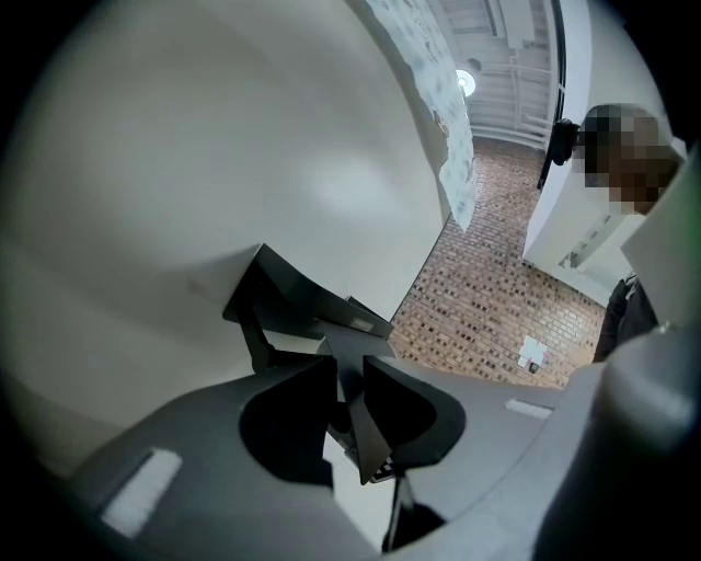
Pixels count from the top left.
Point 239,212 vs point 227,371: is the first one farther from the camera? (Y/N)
N
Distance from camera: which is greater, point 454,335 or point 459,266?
point 459,266
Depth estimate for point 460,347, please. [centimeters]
156.2 centimetres
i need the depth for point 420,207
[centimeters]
34.9 centimetres
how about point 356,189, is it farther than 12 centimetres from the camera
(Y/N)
Y
